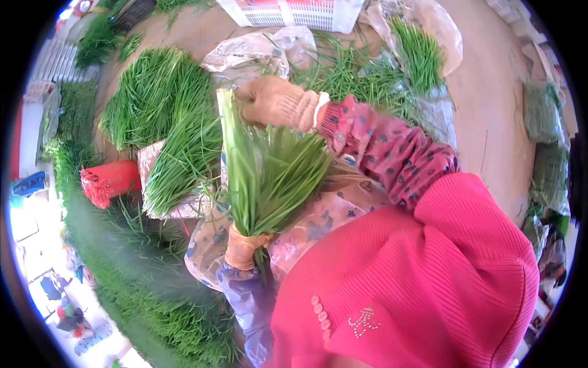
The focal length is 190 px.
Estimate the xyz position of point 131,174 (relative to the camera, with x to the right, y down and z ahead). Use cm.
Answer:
(-100.1, -3.0, 81.7)

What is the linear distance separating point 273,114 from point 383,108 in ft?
2.116

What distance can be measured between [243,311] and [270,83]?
0.402 meters

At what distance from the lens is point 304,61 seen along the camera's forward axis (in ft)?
2.467

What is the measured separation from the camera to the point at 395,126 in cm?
22.5

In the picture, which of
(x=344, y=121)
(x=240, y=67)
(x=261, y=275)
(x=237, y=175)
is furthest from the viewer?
(x=240, y=67)

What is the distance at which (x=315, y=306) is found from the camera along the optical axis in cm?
18.2

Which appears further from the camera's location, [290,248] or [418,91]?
[418,91]

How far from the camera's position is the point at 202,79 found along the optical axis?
0.774m

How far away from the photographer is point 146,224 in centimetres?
74.4

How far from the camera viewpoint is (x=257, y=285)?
322 millimetres

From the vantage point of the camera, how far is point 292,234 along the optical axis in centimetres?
31.6

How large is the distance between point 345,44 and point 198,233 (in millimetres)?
978

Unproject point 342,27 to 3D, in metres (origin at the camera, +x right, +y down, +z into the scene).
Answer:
(0.211, -0.688, 0.621)

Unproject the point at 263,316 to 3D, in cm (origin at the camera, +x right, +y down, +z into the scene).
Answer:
(-6.4, 26.5, 29.1)

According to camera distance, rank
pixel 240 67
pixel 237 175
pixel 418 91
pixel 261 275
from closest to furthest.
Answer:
pixel 237 175 → pixel 261 275 → pixel 418 91 → pixel 240 67

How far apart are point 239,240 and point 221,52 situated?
90.0 centimetres

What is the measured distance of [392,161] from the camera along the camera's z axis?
0.231m

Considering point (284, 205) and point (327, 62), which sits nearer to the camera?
point (284, 205)

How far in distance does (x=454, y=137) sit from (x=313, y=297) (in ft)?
3.345

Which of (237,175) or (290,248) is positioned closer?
(237,175)

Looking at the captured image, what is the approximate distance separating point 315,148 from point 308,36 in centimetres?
65.7

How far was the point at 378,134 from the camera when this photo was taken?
0.741 feet
